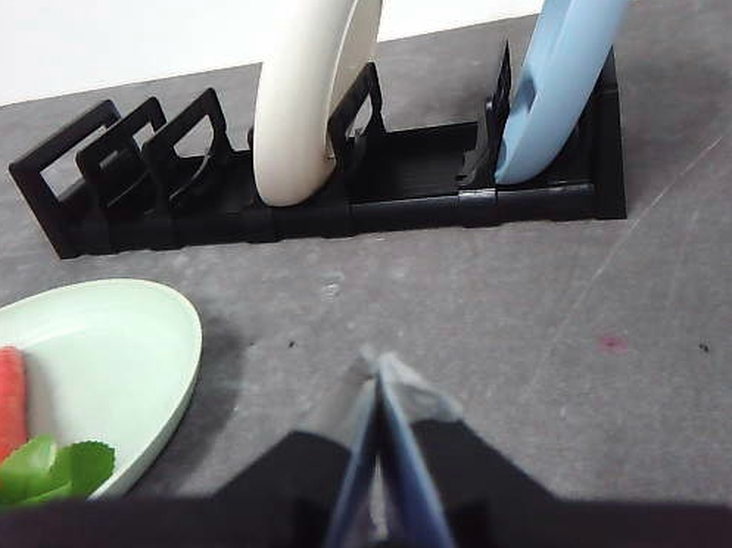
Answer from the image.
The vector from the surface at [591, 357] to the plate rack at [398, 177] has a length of 22.1 cm.
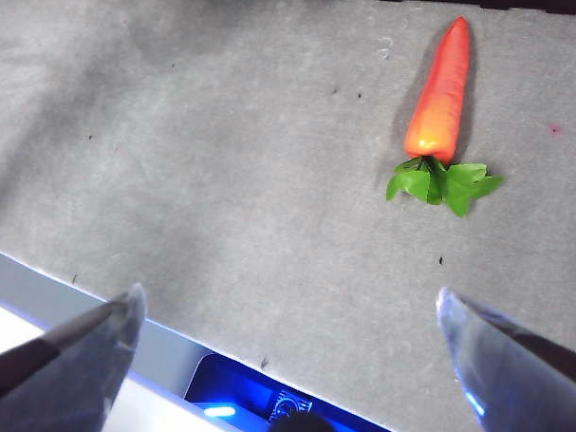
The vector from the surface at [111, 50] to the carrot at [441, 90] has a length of 38.8 cm.
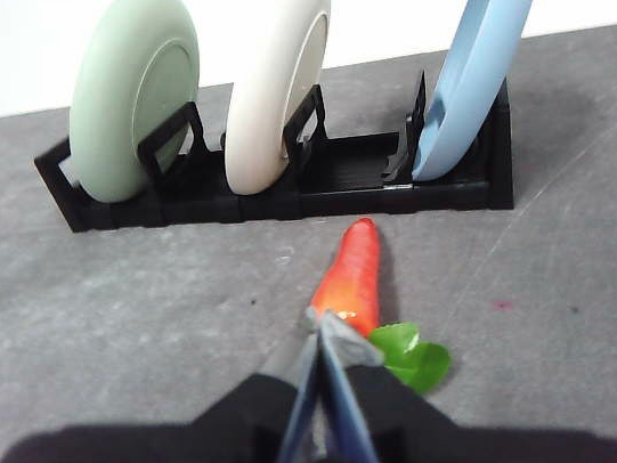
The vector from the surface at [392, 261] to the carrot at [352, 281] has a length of 7.1 cm.
